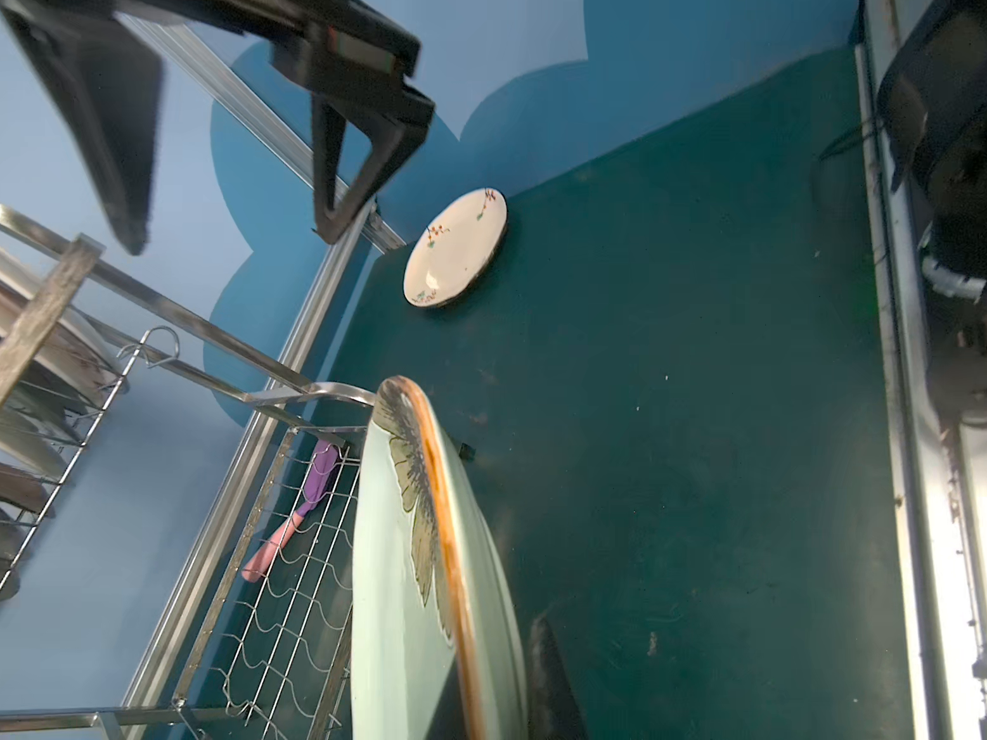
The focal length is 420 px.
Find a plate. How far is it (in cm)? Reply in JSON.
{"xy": [454, 250], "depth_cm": 63.4}
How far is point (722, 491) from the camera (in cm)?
29.3
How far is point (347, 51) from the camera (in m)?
0.14
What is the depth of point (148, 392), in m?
0.55
